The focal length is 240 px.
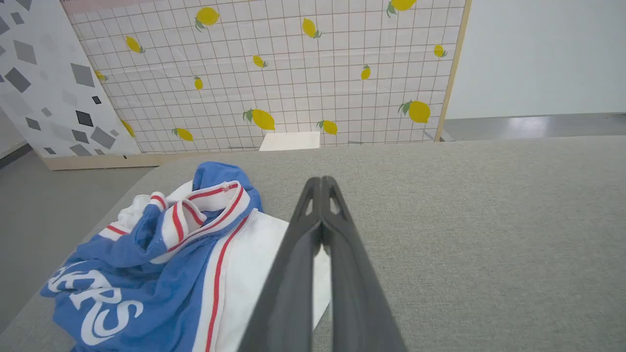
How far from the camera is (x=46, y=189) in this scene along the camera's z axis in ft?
3.500

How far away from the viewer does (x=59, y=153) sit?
3.553ft

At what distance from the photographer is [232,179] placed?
32.7 centimetres

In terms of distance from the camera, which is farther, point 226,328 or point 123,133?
point 123,133

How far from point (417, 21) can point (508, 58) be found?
52.6 cm

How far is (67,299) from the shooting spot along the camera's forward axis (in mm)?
183

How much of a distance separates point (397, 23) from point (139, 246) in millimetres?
842

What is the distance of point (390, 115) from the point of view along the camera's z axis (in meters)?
0.898

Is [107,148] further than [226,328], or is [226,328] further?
[107,148]

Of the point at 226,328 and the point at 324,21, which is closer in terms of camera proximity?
the point at 226,328

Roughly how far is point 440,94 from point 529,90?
52.5 cm

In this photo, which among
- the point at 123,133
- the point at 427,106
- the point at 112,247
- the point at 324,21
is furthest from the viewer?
the point at 123,133

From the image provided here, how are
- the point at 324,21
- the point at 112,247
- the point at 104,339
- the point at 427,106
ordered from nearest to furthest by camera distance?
the point at 104,339 < the point at 112,247 < the point at 324,21 < the point at 427,106

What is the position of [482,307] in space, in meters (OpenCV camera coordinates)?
(0.143, 0.118, 0.190)

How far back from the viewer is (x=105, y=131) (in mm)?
994

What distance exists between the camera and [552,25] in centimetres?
85.5

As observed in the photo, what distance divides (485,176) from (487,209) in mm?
73

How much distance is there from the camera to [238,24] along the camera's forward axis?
740mm

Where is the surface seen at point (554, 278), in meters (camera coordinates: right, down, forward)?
(0.219, 0.102, 0.201)

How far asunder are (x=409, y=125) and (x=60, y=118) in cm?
144.6

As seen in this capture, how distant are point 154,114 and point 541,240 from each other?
45.22 inches

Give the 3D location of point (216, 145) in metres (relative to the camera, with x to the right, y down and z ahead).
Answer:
(-0.406, -0.087, 1.017)

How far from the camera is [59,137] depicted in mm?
1023
